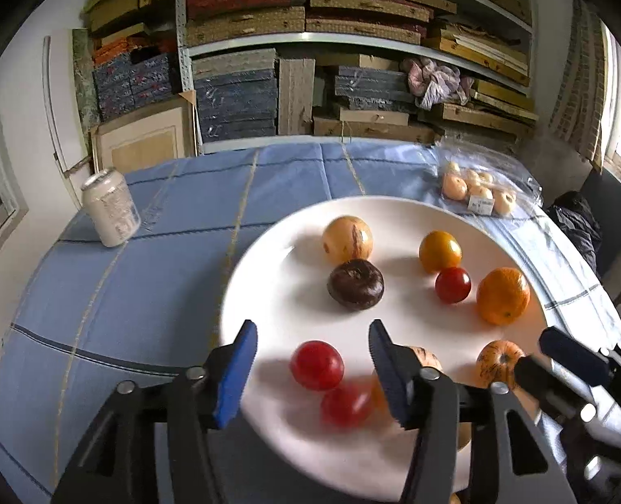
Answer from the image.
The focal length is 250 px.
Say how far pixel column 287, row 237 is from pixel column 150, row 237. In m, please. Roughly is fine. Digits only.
0.18
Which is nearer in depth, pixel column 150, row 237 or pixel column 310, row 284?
pixel column 310, row 284
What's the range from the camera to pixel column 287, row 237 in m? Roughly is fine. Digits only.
0.22
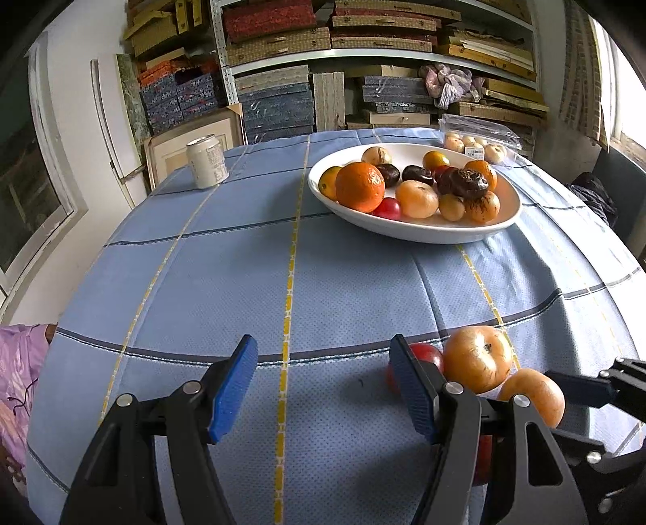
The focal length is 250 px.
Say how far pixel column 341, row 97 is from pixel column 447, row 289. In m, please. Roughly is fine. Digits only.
1.33
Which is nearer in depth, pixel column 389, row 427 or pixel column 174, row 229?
pixel column 389, row 427
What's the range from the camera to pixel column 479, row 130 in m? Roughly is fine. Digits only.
0.38
